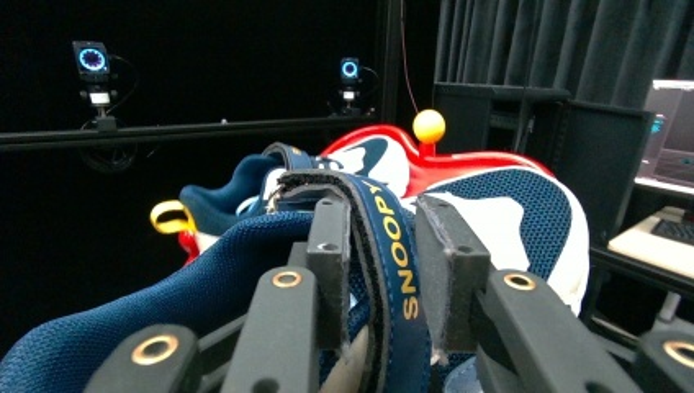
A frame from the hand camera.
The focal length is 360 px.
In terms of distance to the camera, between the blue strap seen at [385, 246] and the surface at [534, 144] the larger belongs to the surface at [534, 144].
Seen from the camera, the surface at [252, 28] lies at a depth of 118.9 centimeters.
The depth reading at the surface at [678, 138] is 112.6 centimeters.
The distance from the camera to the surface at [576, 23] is 171.3 centimeters.
